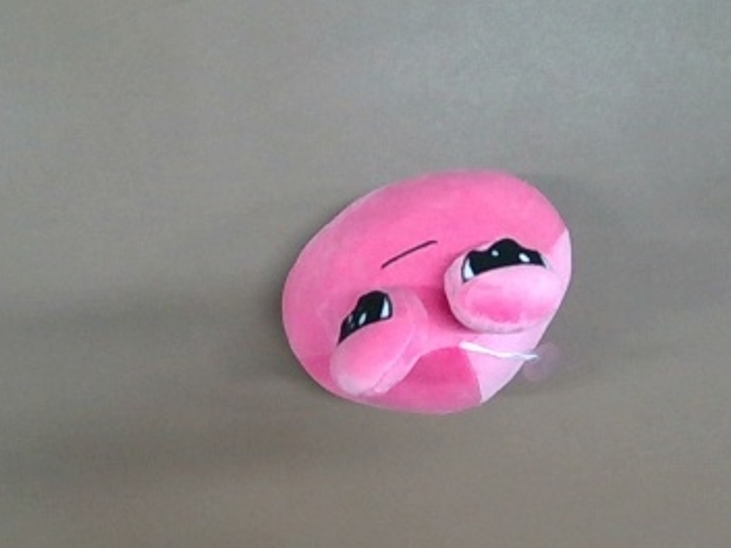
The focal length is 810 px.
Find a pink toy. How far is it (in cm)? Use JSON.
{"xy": [424, 295], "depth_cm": 43.7}
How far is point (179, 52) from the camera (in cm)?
55.1
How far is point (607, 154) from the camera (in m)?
0.562
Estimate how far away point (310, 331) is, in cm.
49.8
